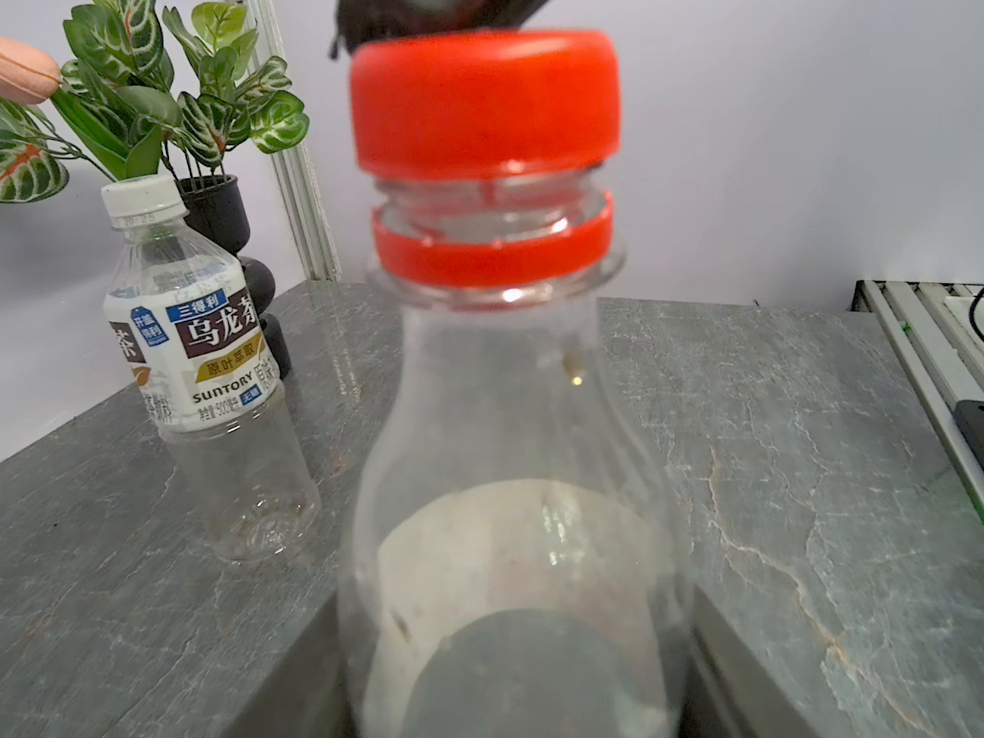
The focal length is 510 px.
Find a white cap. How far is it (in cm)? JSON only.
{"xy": [141, 200], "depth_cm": 23.5}
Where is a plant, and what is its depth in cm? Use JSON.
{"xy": [5, 150], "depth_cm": 37.2}
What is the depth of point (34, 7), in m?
0.467
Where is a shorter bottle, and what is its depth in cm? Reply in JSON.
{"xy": [177, 302], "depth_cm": 24.0}
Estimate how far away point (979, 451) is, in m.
0.319
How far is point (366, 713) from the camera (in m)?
0.068
